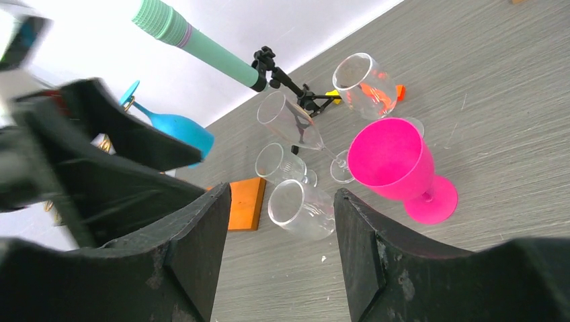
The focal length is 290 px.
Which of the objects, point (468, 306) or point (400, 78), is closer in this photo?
point (468, 306)

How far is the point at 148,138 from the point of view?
27.7 centimetres

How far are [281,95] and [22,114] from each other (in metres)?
0.299

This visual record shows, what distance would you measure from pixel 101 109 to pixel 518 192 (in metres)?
0.469

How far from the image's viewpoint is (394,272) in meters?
0.068

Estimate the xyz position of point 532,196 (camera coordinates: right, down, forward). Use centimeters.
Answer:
(29.4, 4.2, 34.4)

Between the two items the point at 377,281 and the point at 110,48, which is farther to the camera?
the point at 110,48

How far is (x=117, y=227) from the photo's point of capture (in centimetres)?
19.5

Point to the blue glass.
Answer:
(176, 128)

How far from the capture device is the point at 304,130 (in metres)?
0.430

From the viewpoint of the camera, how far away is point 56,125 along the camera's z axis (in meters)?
0.163

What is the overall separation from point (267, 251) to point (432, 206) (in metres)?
0.322

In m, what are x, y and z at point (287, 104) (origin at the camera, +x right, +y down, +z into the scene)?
(0.001, -0.078, 0.396)

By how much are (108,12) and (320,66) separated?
0.521 meters

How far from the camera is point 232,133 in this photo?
0.868m

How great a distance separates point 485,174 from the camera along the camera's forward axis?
0.386m

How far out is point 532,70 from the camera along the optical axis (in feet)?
1.315
